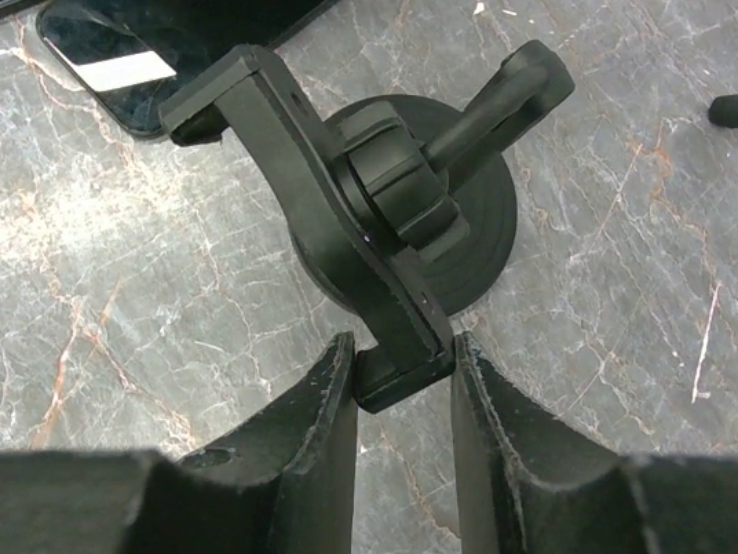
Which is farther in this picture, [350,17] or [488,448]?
[350,17]

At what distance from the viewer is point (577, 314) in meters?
0.30

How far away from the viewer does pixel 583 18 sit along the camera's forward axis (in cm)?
32.4

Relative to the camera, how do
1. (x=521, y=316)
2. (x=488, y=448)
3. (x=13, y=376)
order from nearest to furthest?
1. (x=488, y=448)
2. (x=13, y=376)
3. (x=521, y=316)

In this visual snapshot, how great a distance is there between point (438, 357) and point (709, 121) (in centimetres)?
29.4

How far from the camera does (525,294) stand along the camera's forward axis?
0.988ft

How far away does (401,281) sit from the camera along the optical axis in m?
0.12

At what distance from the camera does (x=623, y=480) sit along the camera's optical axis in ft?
0.11

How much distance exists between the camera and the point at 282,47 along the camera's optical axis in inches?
11.64

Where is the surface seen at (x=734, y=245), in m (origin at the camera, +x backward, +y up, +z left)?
(-0.323, 0.018, -0.209)

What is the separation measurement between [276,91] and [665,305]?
272 millimetres

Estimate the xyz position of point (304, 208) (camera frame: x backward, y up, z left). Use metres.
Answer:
(-0.112, 0.013, 0.012)

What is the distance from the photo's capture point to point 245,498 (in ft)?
0.14

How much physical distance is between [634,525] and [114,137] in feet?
0.95

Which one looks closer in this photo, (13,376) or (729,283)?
(13,376)

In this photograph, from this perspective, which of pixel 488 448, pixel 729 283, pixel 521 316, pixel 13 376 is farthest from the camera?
pixel 729 283

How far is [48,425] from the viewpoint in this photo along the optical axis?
26.2 centimetres

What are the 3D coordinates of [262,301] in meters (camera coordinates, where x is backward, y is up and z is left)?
(-0.281, -0.011, 0.049)

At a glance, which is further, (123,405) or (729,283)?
(729,283)

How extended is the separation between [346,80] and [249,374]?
0.494ft

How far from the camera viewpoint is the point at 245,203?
0.28 m

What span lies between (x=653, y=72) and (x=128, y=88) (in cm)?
27.7

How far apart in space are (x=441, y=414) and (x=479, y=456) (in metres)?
0.22
